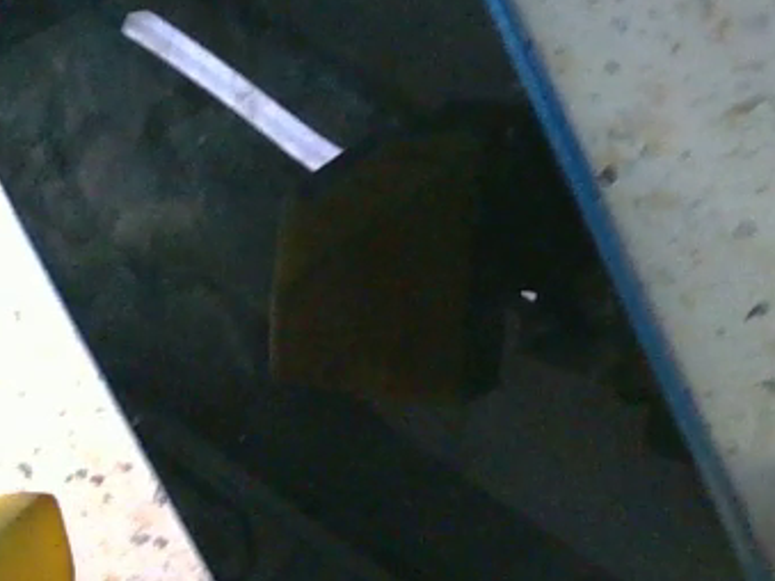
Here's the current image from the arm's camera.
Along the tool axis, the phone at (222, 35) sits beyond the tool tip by 3.9 centimeters.
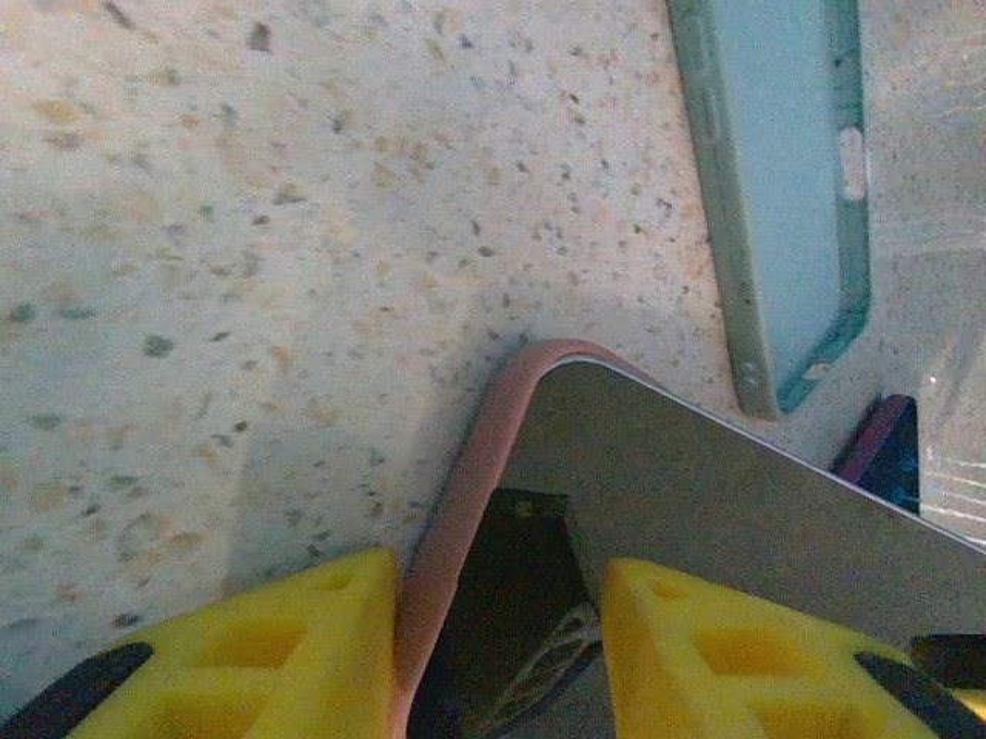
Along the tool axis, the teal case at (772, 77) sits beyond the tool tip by 10.3 centimeters.
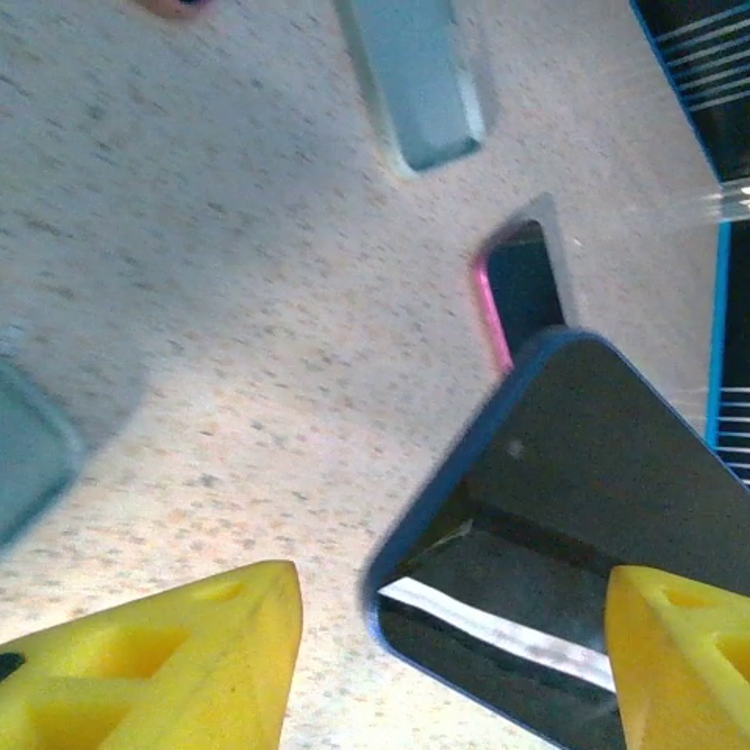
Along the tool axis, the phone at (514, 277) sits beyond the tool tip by 26.3 centimeters.
